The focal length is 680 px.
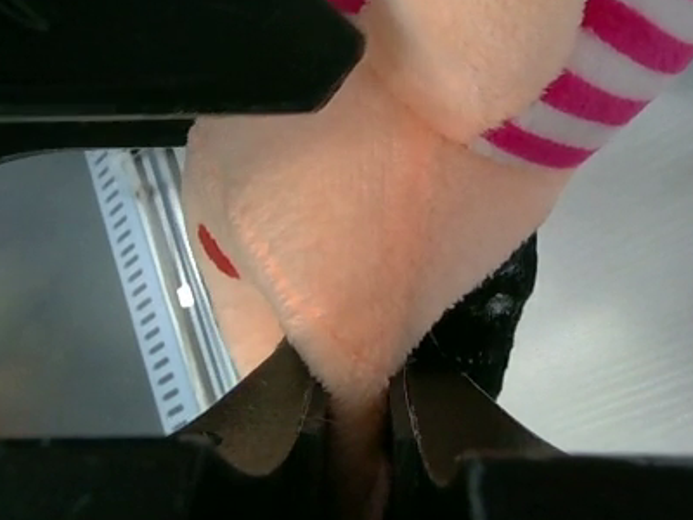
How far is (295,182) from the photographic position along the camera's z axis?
97 mm

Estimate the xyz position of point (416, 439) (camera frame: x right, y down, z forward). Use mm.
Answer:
(8, 19, 75)

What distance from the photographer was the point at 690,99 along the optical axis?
269 millimetres

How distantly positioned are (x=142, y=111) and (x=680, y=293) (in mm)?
254

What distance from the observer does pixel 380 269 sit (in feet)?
0.309

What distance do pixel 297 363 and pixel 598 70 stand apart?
0.061 meters

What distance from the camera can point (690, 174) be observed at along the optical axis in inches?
10.63

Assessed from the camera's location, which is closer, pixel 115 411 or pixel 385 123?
pixel 385 123

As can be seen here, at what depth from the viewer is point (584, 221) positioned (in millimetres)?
298

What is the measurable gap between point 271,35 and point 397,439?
49 mm

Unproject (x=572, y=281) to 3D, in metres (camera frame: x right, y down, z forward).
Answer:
(0.102, 0.010, 0.301)

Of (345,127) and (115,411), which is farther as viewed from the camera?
(115,411)

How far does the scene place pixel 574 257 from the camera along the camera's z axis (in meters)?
0.301

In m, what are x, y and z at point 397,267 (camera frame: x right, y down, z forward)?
(0.007, 0.001, 0.095)

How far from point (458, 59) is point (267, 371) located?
0.167 ft

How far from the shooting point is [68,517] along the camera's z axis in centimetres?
3.3

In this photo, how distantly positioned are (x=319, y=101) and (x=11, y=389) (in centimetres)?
59.6

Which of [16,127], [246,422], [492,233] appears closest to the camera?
[246,422]

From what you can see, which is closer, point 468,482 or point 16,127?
point 468,482

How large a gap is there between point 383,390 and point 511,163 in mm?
38

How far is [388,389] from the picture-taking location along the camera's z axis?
0.095 meters

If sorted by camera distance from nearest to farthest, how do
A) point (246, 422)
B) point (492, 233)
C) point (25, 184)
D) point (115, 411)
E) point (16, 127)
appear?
point (246, 422), point (492, 233), point (16, 127), point (115, 411), point (25, 184)

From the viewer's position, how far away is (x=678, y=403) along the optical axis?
0.903 ft
